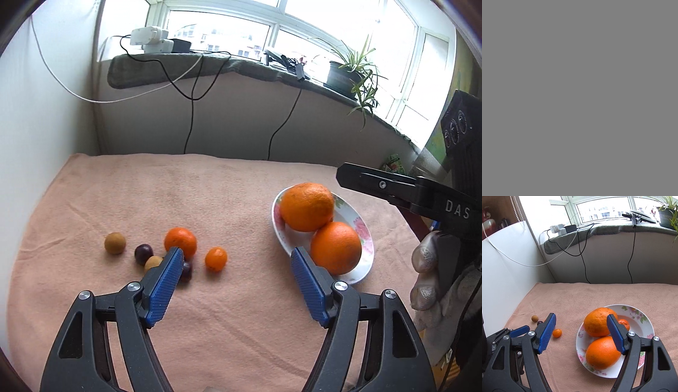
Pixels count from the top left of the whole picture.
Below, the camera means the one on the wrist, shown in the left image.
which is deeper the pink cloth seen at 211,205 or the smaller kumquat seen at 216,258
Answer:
the pink cloth
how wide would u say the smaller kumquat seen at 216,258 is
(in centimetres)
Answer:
approx. 2.5 cm
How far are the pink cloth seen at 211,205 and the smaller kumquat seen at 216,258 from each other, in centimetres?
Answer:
approx. 9.4 cm
